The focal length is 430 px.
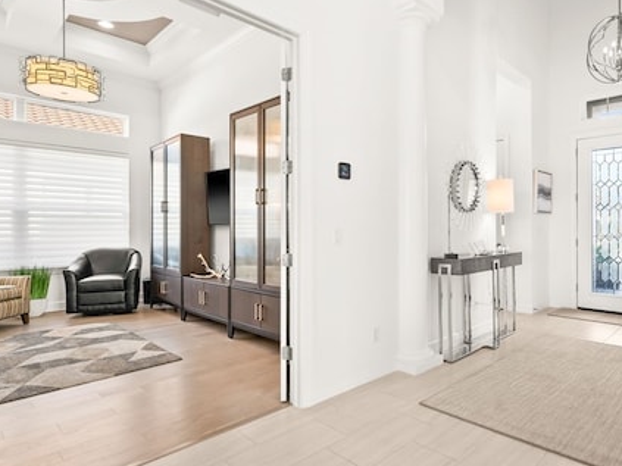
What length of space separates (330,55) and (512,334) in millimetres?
3397

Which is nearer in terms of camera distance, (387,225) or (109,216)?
(387,225)

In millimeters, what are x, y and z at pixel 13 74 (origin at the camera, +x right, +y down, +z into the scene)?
(-3899, -2130, 6262)

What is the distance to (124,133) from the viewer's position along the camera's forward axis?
7.24m

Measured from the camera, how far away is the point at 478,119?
13.9ft

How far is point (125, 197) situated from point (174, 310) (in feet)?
6.76

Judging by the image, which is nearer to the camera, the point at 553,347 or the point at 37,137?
the point at 553,347

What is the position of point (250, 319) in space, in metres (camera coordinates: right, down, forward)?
(-0.59, 0.88, 4.50)

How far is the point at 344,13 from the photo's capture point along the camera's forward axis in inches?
119

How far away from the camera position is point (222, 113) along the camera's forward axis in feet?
19.8

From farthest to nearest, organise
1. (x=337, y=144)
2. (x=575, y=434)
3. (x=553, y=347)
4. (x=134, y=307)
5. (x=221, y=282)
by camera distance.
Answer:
1. (x=134, y=307)
2. (x=221, y=282)
3. (x=553, y=347)
4. (x=337, y=144)
5. (x=575, y=434)

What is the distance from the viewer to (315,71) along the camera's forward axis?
284 centimetres

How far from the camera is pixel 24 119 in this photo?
637cm

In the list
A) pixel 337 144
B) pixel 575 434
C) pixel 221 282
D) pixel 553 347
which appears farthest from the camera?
pixel 221 282

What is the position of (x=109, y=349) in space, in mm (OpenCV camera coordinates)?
(-1884, 1107, 4398)

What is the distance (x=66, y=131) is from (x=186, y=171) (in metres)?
2.06

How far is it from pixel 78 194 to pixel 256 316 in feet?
12.9

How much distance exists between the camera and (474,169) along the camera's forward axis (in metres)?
4.13

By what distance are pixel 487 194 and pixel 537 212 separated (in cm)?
183

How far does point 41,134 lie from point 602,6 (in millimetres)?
7895

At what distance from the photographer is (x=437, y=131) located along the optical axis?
3768 mm

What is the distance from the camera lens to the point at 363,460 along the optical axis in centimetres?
212
